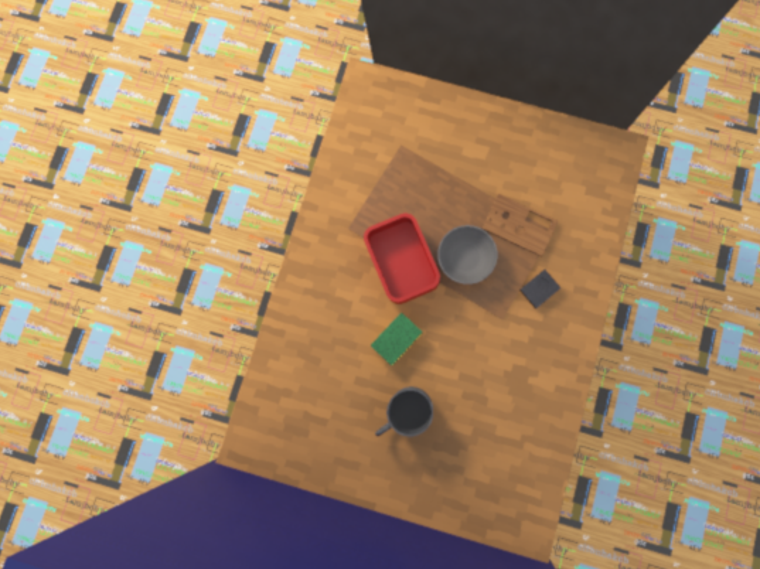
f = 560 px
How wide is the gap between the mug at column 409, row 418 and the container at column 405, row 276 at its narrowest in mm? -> 173 mm
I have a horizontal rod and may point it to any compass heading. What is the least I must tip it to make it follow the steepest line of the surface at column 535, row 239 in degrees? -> 0 deg
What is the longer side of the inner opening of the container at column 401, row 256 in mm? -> 154 mm
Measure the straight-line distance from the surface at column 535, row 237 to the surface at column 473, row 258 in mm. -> 142 mm
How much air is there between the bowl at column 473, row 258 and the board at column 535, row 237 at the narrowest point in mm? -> 22 mm
